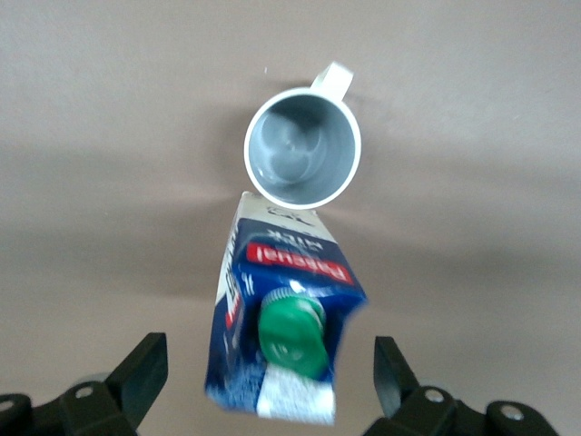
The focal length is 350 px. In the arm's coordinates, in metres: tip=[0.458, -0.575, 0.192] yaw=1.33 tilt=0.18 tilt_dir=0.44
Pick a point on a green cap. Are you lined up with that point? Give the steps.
Green cap: at (292, 334)
Spot straight below the gripper: (271, 355)
Error right in the image ≈ 0.009 m
Error up in the image ≈ 0.017 m
Image right, in the arm's axes = (cos(yaw), sin(yaw)) = (cos(1.33), sin(1.33)) = (0.238, 0.971)
Image up, in the arm's axes = (-sin(yaw), cos(yaw)) = (-0.971, 0.238)
Move = error right × image right + error up × image up = 0.009 × (0.238, 0.971) + 0.017 × (-0.971, 0.238) = (-0.014, 0.013) m
Goal = tip + move = (0.458, -0.575) + (-0.014, 0.013) = (0.444, -0.562) m
Length of the move = √((-0.014)² + 0.013²) = 0.019 m
Lined up (within 0.02 m)? 0.019 < 0.02, so yes
